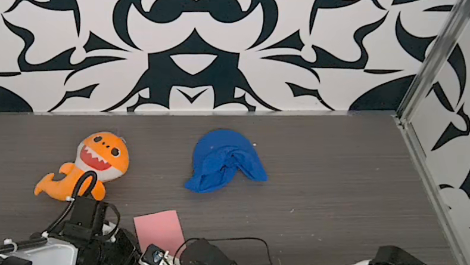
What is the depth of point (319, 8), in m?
1.06
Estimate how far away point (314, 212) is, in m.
1.06
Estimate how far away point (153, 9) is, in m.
1.05
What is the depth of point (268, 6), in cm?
104.7
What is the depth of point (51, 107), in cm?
128.4
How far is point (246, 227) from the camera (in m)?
1.03
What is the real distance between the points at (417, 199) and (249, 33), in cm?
56.4
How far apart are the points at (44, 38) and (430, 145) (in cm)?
103.3
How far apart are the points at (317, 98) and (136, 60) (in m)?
0.52
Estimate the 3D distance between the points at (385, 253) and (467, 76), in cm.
74.7
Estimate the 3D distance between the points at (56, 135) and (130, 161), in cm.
29.1
